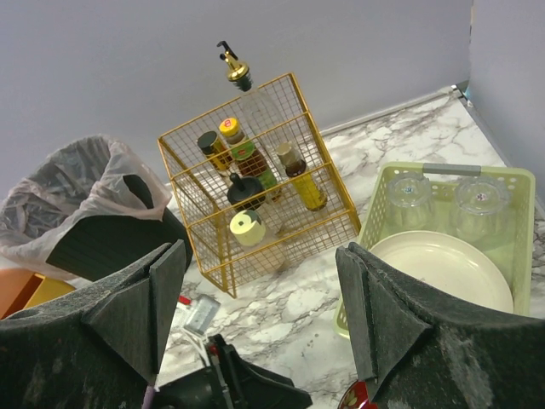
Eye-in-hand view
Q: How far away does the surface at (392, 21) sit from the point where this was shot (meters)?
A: 0.604m.
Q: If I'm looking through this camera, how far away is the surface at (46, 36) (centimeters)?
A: 57.4cm.
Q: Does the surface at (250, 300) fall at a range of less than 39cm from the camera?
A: No.
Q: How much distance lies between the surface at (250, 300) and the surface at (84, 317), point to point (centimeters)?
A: 54.9cm.
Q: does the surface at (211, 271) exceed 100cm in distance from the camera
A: No.
